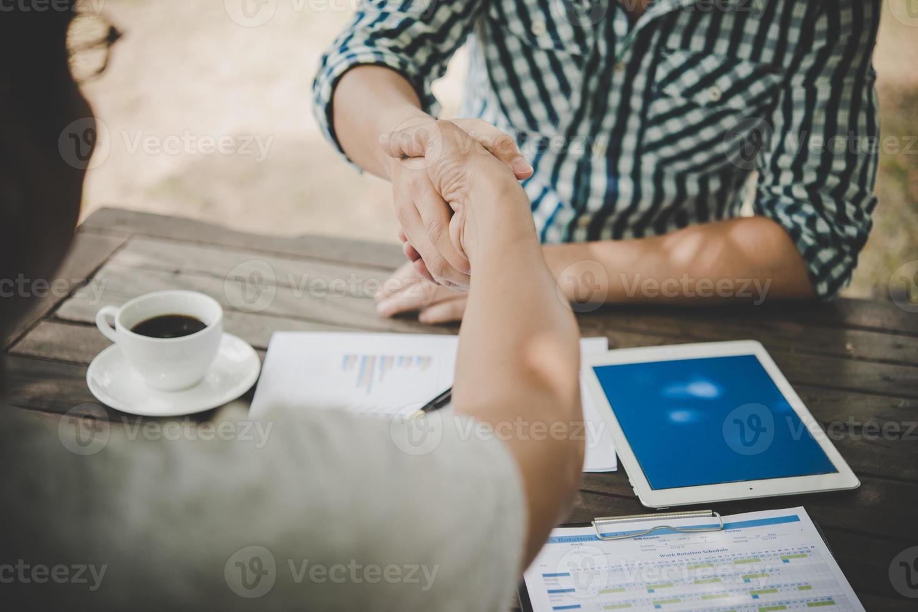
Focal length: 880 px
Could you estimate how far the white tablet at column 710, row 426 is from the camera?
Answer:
73.5 cm.
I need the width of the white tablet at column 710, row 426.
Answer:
14.3 cm.
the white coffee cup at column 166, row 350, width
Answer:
10.6 cm.
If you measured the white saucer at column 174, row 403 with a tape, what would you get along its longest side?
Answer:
14.4 cm.
